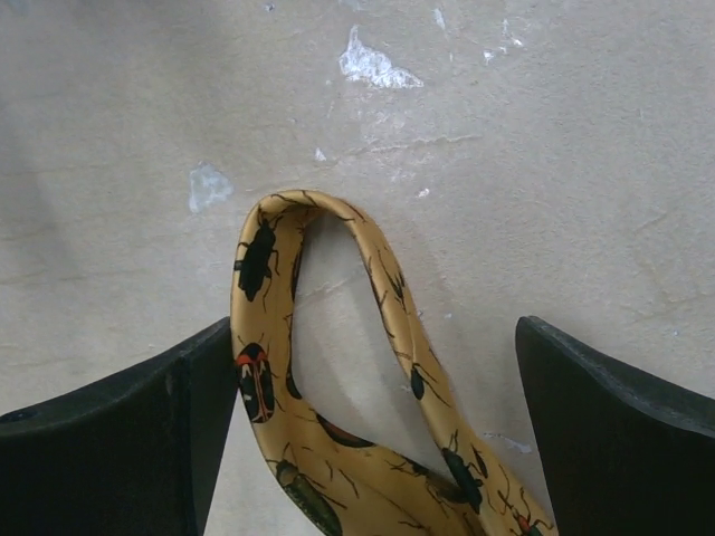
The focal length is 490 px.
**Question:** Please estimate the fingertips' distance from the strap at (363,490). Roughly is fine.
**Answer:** roughly 5 cm

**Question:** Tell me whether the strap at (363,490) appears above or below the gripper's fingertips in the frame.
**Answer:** below

